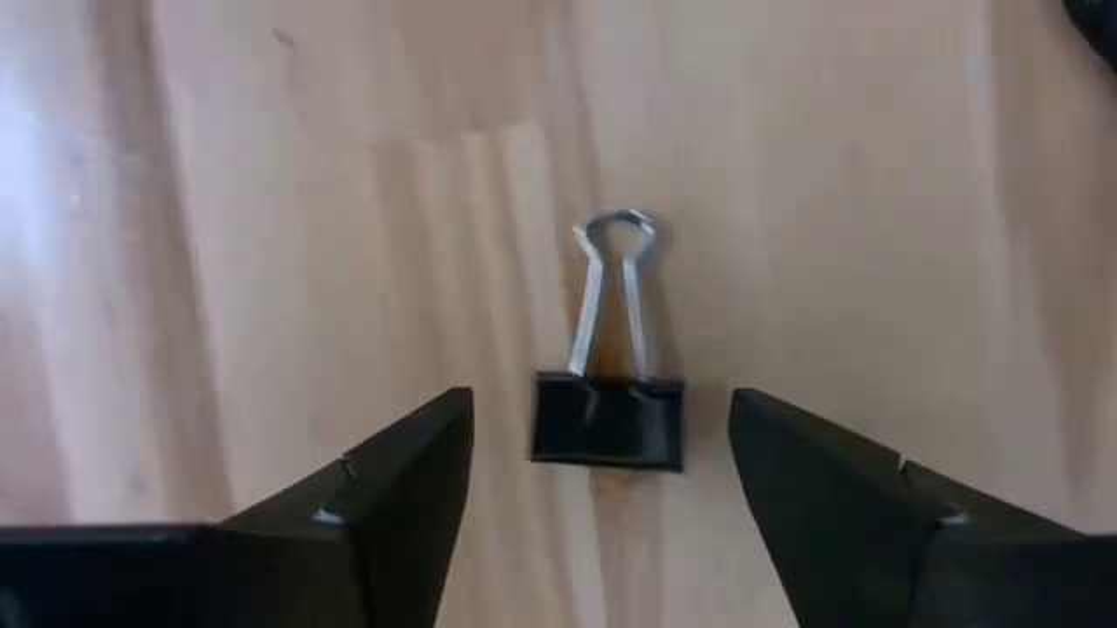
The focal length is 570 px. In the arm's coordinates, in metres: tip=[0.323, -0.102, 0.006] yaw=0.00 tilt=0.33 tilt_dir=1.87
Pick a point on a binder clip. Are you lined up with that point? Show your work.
Binder clip: at (608, 410)
Going straight down, the gripper lands at: (615, 397)
Offset right in the image: about -0.002 m
Offset up in the image: about -0.003 m
Image right, in the arm's axes = (cos(yaw), sin(yaw)) = (cos(0.00), sin(0.00)) = (1.000, 0.000)
Image up, in the arm's axes = (-sin(yaw), cos(yaw)) = (0.000, 1.000)
Move = offset right * image right + offset up * image up = -0.002 * (1.000, 0.000) + (-0.003) * (0.000, 1.000) = (-0.002, -0.003) m
Target = tip + move = (0.323, -0.102) + (-0.002, -0.003) = (0.321, -0.105) m
Length of the move = sqrt((-0.002)^2 + (-0.003)^2) = 0.004 m
Lined up (within 0.02 m)? 0.004 < 0.02, so yes
